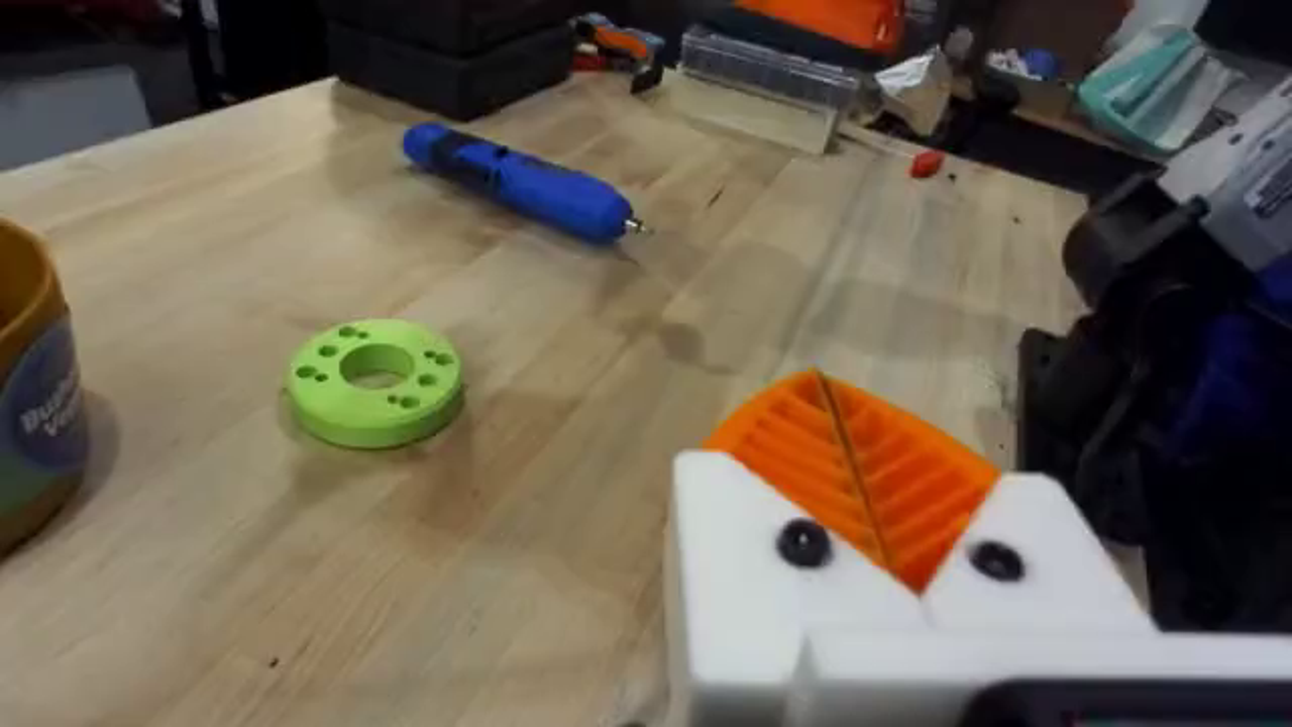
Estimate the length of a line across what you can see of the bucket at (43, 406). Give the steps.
Actual span ≈ 11.2 cm
Edge pixels: (44, 249), (44, 524)
Apparent span = 524 - 249 = 275 px
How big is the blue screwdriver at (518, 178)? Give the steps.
Actual span ≈ 21.6 cm
Edge pixels: (408, 133), (645, 231)
Apparent span = √((645 - 408)² + (231 - 133)²) = 256 px
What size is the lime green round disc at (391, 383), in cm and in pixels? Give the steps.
Actual span ≈ 8.5 cm
Edge pixels: (287, 383), (461, 383)
Apparent span = 461 - 287 = 174 px
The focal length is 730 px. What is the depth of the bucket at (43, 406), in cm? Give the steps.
Distance from the camera = focal length · actual span / apparent span = 730 · 11.2 / 275 = 29.7 cm
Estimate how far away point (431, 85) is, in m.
0.71
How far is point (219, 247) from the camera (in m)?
0.49
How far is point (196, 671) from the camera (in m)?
0.27
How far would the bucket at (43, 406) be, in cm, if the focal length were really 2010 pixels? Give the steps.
Distance from the camera = focal length · actual span / apparent span = 2010 · 11.2 / 275 = 81.9 cm
